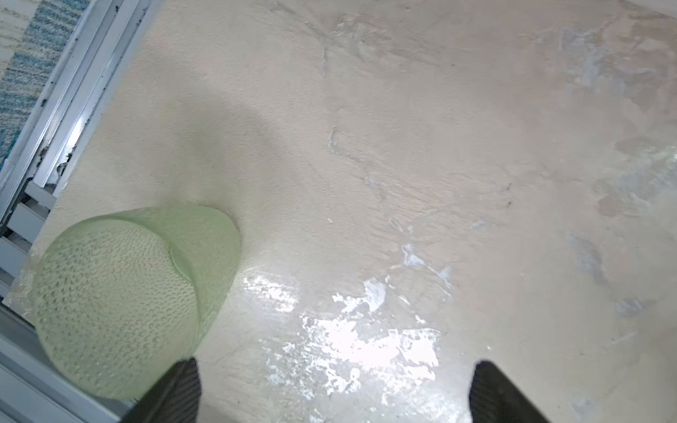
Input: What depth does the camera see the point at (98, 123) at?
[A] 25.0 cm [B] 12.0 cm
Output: A
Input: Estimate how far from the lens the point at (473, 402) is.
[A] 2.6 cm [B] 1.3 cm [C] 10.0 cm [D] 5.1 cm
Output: C
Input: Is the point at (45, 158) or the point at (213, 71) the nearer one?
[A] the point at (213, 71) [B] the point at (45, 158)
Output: A
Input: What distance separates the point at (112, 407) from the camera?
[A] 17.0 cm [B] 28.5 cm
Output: B
